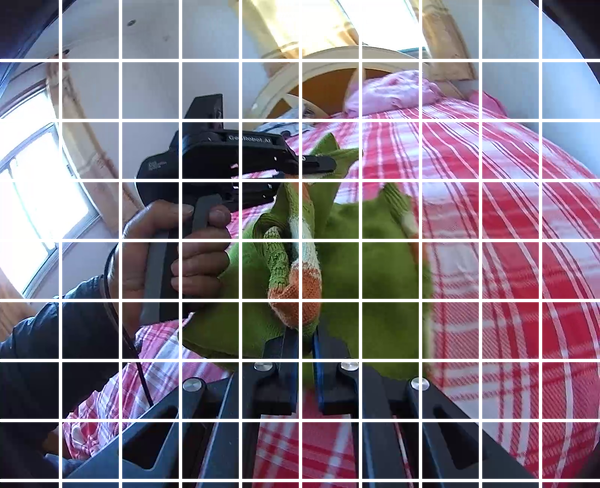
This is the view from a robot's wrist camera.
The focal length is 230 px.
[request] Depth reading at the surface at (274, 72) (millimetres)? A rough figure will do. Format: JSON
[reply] {"estimate_mm": 1348}
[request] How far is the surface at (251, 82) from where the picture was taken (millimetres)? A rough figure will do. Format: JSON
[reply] {"estimate_mm": 1462}
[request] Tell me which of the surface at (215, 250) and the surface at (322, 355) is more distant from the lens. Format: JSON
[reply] {"estimate": "surface at (215, 250)"}
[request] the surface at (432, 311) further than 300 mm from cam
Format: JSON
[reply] {"estimate": false}
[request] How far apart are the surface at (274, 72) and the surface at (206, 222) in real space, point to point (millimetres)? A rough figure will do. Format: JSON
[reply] {"estimate_mm": 1852}
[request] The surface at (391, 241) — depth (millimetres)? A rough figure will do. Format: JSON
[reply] {"estimate_mm": 212}
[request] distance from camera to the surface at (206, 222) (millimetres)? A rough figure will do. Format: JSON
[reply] {"estimate_mm": 158}
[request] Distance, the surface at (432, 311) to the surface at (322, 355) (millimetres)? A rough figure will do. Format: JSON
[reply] {"estimate_mm": 118}
